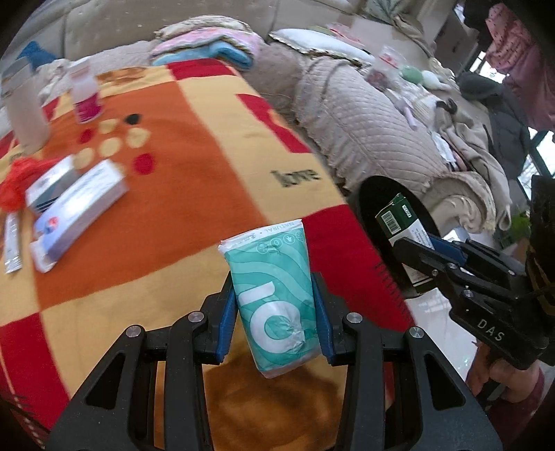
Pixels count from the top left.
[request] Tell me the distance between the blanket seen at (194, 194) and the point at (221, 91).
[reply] 22.5 cm
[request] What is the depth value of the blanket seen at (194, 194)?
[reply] 19.2 cm
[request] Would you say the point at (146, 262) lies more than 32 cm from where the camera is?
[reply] nope
